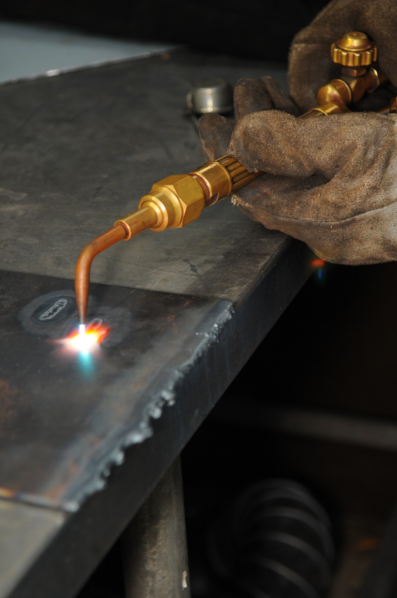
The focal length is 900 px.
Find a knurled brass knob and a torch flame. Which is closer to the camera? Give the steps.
Knurled brass knob: pixel (354, 50), depth ~ 46.0 cm
Torch flame: pixel (85, 338), depth ~ 38.3 cm
Compare the depths: 38.3 < 46.0
Closer: torch flame
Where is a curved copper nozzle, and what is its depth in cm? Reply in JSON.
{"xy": [102, 244], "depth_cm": 36.8}
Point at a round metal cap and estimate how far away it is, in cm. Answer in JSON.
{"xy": [210, 96], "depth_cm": 60.7}
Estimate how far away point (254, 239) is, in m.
0.450
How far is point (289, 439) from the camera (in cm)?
77.4
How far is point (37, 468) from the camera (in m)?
0.324
